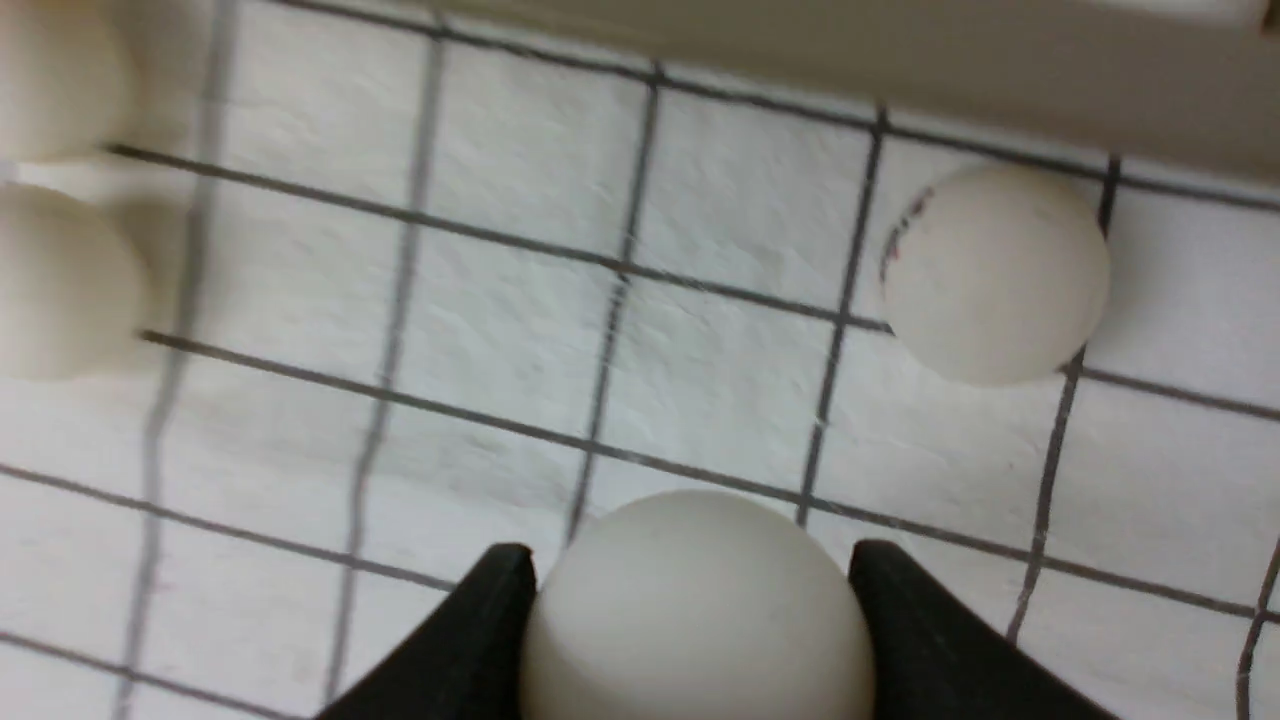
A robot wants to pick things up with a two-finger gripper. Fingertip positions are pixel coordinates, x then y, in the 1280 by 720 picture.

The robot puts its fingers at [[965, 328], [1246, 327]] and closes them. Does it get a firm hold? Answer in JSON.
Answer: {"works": false, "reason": "finger_hits_object"}

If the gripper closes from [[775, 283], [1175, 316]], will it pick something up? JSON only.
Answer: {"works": true}

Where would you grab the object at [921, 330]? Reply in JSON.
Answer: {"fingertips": [[945, 128], [999, 436]]}

